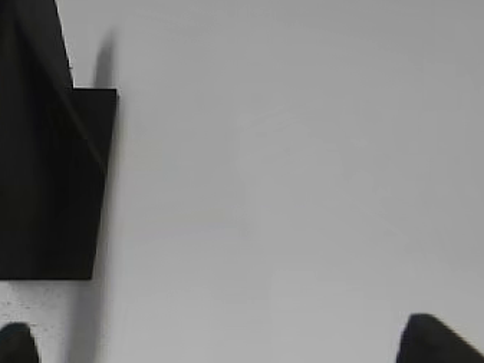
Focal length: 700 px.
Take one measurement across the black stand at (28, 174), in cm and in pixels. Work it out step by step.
Real size ~ 16.7 cm
Endpoints: (14, 279), (54, 0)
Size in the image = sqrt((54 - 14)**2 + (279 - 0)**2) = 282 px
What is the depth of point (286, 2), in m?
0.556
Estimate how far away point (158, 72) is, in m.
0.503
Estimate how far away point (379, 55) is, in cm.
51.6
